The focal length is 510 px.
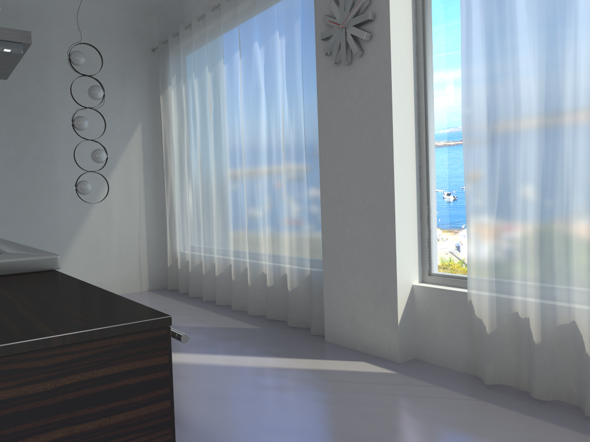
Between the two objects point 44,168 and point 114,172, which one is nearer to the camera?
point 44,168

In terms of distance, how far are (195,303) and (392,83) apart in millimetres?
3386

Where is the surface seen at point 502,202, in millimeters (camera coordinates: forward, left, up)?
(2766, -1121, 101)

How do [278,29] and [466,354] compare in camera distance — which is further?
[278,29]

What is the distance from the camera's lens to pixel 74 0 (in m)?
5.95

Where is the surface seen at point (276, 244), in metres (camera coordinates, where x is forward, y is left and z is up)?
(4.53, 0.16, -0.21)

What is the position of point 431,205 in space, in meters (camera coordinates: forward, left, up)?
(3.40, -0.91, 0.11)

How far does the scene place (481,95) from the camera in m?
2.81

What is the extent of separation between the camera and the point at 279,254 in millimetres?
4535

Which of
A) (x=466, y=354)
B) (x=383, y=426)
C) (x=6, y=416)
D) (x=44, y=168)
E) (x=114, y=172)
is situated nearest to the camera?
(x=6, y=416)

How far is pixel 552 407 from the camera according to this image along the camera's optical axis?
257 cm

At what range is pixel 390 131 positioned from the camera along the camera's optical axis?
3.29m

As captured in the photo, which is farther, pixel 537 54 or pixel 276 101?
pixel 276 101

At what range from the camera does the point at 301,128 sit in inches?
166

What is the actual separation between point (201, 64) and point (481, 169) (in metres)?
3.63

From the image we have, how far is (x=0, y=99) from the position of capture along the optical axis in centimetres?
553

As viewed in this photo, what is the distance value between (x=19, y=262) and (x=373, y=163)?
2251 mm

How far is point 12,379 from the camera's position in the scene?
89 cm

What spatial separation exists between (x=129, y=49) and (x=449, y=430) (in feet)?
19.0

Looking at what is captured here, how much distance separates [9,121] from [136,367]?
18.1ft

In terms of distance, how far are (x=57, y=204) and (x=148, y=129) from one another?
145 centimetres

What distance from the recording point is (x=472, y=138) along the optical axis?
2.93 metres

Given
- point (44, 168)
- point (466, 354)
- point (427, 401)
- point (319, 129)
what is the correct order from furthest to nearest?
1. point (44, 168)
2. point (319, 129)
3. point (466, 354)
4. point (427, 401)
